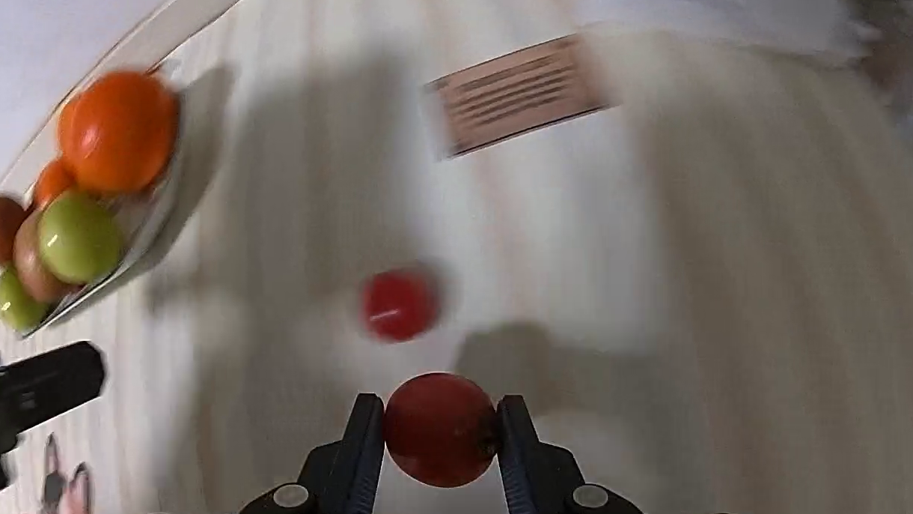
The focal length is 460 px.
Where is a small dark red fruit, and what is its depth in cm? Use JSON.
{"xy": [439, 421], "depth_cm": 11.2}
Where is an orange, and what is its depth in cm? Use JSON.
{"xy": [119, 127], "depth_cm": 20.2}
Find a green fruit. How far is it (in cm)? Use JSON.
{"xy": [77, 231], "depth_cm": 20.3}
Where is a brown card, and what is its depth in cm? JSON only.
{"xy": [526, 90], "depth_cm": 19.2}
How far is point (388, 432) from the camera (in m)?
0.113
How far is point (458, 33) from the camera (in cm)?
21.5
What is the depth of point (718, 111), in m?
0.159
